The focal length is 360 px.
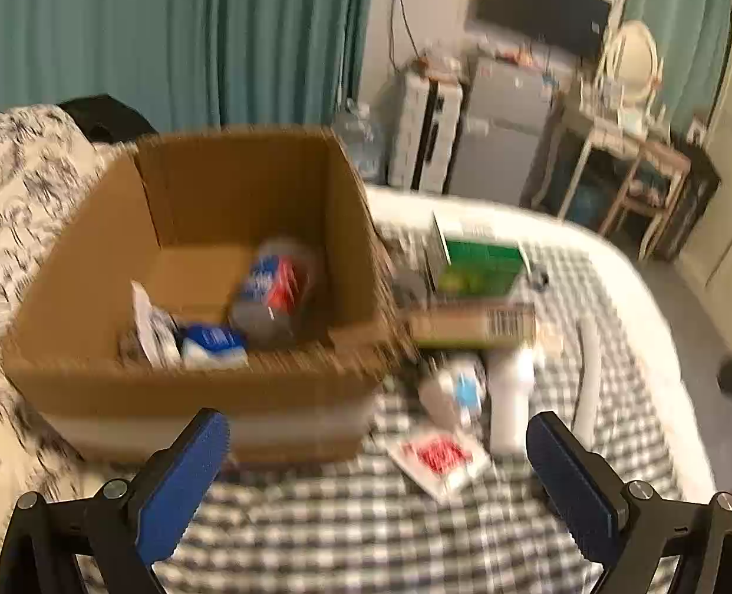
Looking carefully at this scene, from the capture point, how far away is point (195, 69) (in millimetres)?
1558

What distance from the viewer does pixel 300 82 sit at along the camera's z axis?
1.750 m

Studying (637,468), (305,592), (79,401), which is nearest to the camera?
(79,401)

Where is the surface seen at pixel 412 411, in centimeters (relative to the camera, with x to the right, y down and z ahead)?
(3.9, 9.6, 29.3)

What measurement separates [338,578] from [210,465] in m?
0.168

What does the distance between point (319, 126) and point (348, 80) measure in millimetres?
327

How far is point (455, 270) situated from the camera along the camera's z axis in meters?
0.323

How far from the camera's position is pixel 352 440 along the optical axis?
20.2cm

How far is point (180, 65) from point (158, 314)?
6.123 ft

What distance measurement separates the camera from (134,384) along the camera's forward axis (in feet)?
0.446

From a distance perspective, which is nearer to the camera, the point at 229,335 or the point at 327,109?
the point at 229,335

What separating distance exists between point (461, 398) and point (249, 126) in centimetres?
215.7

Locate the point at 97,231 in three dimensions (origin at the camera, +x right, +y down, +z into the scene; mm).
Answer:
(-232, -59, 248)

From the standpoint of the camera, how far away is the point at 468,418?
0.888 ft

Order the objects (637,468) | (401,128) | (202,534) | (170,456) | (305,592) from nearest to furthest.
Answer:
(170,456), (305,592), (202,534), (637,468), (401,128)

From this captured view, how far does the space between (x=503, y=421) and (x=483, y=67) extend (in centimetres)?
155.1

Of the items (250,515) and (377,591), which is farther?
(250,515)

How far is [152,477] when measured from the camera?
0.222 ft

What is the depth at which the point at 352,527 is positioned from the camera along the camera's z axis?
21.7 centimetres

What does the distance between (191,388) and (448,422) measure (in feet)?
0.671

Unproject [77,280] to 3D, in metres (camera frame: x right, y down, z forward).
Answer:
(-0.221, -0.015, 0.213)

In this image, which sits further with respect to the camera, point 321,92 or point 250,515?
point 321,92

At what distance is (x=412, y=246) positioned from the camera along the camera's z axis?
1.401 ft
